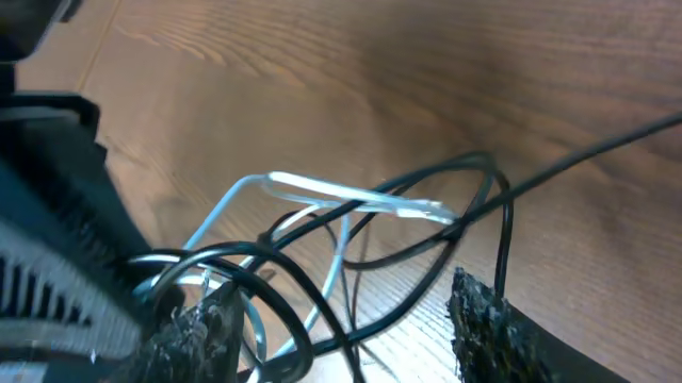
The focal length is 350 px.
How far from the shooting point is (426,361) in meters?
0.235

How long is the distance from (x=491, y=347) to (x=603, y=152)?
0.188 meters

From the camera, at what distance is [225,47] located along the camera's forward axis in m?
0.467

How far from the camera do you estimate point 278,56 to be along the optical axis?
397mm

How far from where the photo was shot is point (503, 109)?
24.3 centimetres

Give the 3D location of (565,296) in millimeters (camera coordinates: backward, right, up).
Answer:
(-200, 133, -62)

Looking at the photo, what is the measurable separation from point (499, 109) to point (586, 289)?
0.419 feet

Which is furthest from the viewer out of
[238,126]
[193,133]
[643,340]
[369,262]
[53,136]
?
[193,133]

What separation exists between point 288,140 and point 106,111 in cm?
50.1

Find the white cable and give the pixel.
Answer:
[333, 189]

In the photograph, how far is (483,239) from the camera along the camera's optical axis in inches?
9.13

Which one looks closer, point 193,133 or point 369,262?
point 369,262

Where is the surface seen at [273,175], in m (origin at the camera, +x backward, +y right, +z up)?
(-0.358, -0.067, 0.015)

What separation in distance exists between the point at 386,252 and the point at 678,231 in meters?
0.169

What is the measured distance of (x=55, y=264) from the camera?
0.289 feet

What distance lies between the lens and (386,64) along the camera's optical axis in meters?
0.309

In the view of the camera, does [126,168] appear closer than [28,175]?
No

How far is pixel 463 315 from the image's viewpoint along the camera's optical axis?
9.3 centimetres
